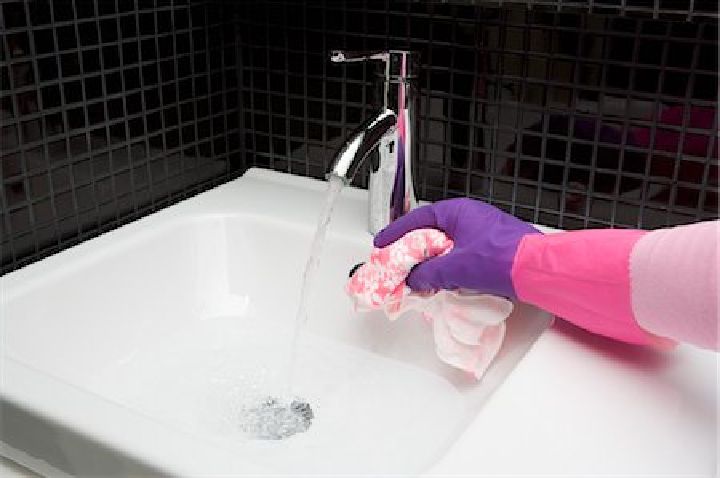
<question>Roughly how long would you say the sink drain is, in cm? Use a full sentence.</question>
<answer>The span of the sink drain along its longest direction is 6.5 cm.</answer>
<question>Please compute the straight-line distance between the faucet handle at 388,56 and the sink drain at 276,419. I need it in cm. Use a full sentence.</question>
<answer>The real-world distance between the faucet handle at 388,56 and the sink drain at 276,419 is approximately 34.7 cm.</answer>
